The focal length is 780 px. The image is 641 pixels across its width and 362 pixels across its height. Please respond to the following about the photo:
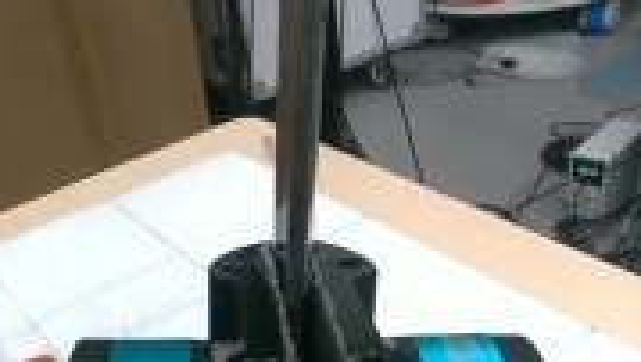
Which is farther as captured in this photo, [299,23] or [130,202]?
[130,202]

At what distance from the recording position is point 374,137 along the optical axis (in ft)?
8.038

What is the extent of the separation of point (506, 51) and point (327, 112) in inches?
57.09

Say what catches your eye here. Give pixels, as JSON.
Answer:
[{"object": "shaft", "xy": [302, 120]}]

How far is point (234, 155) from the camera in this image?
74.9 cm

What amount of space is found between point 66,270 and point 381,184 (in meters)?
0.277

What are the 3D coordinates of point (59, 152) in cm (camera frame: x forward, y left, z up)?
(210.0, 72.3, 8.2)

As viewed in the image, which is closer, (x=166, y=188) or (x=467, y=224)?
(x=467, y=224)

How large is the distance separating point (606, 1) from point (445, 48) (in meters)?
0.565

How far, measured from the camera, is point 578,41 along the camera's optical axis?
2944 mm

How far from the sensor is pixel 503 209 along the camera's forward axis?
1.949 metres

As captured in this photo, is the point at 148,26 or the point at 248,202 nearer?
the point at 248,202

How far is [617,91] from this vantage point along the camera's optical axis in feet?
8.334

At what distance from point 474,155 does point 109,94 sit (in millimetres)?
1031

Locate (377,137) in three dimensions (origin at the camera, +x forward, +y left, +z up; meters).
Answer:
(2.449, -0.164, 0.124)

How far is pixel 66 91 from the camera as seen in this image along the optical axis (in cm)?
206.5

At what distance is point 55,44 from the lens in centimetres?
201.4

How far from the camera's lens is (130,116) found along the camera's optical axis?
2222 mm
